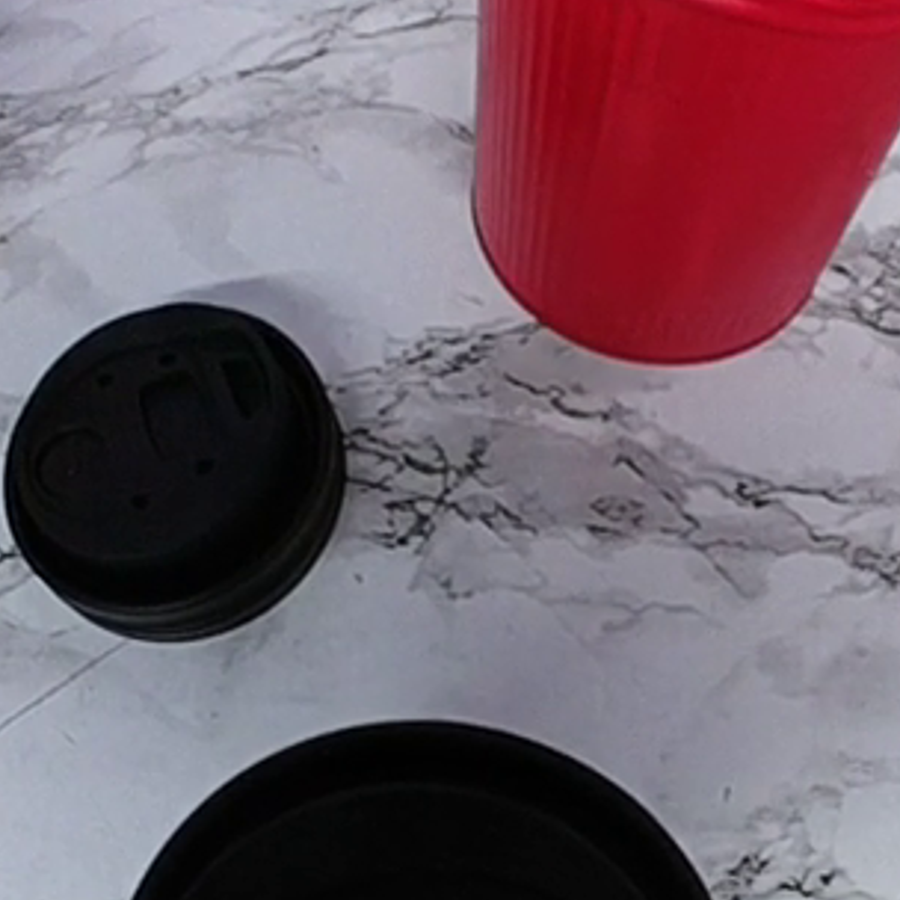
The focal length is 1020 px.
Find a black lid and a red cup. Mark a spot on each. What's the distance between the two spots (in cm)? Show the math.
Black lid: pixel (179, 457), depth ≈ 23.7 cm
Red cup: pixel (697, 96), depth ≈ 16.5 cm
Difference in the image plane ≈ 12.3 cm
Depth difference = 23.7 − 16.5 = 7.2 cm
Distance = √(difference in the image plane² + depth difference²) = √(12.3² + 7.2²) = 14.3 cm
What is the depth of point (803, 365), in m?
0.271
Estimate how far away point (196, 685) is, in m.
0.251
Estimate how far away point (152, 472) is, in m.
0.236
